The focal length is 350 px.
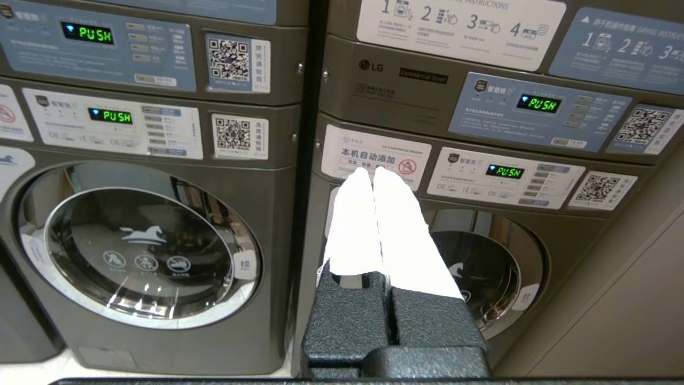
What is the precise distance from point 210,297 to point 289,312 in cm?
24.1

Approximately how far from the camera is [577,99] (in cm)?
56.6

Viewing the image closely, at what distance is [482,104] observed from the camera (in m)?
0.569

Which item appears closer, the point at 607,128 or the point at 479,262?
the point at 607,128

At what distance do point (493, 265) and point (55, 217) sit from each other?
990 millimetres

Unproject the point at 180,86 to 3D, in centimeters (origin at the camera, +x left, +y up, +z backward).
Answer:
(26.7, 17.7, -57.3)

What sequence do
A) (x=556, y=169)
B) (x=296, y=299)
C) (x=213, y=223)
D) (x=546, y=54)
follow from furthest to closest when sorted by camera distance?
(x=296, y=299) → (x=213, y=223) → (x=556, y=169) → (x=546, y=54)

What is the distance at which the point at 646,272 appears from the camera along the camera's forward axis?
0.858 meters

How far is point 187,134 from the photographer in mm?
627

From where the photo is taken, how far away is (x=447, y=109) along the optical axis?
0.579 meters

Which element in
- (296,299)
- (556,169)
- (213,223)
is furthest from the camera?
(296,299)

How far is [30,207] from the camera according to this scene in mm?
728

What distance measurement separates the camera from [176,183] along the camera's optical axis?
0.699 metres

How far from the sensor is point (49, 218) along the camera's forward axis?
2.447 ft

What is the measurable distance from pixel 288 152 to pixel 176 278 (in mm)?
466

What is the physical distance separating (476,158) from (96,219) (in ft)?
2.606

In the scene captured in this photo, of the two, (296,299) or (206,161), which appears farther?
(296,299)

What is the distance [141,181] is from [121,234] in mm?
179

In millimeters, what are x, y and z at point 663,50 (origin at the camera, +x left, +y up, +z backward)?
(-484, 217, -526)

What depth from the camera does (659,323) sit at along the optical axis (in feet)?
3.086

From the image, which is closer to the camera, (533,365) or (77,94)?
(77,94)

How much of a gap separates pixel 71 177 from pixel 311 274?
0.539m

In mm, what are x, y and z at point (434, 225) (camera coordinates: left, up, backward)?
(-193, -66, -742)
